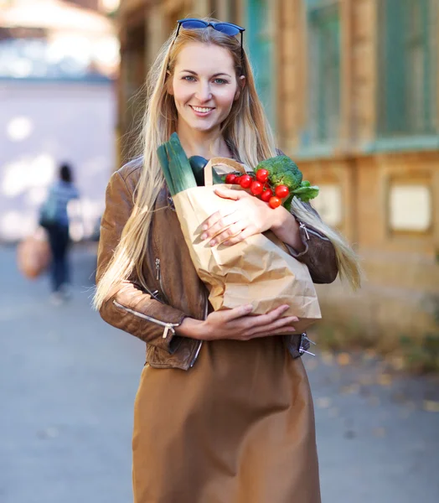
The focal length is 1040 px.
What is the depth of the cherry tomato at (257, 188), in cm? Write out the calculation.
Endpoints: (256, 180), (256, 196)
Real size ≈ 4.3 cm
Size in the image = 196 - 180 = 16 px
Distance = focal length × real size / size in the image = 1040 × 4.3 / 16 = 279.5 cm
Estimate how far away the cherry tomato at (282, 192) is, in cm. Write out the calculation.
Endpoints: (274, 191), (289, 191)
Real size ≈ 4.1 cm
Size in the image = 289 - 274 = 15 px
Distance = focal length × real size / size in the image = 1040 × 4.1 / 15 = 284.3 cm
